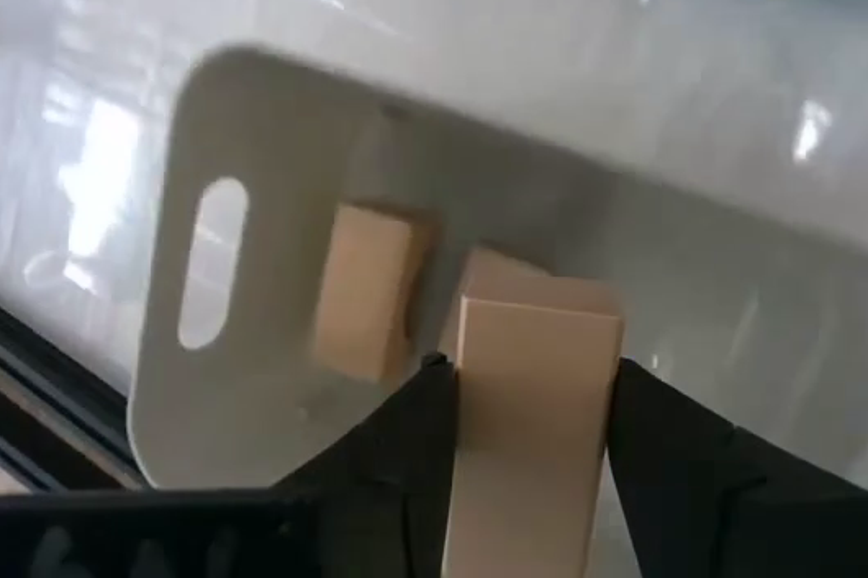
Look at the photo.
The tan block at 382,239 is approximately 3.1 centimeters in width.
The camera's distance to the tan block at 382,239 comes out to 17.9 centimeters.
Lengthwise, the tan block at 382,239 comes in at around 6.2 centimeters.
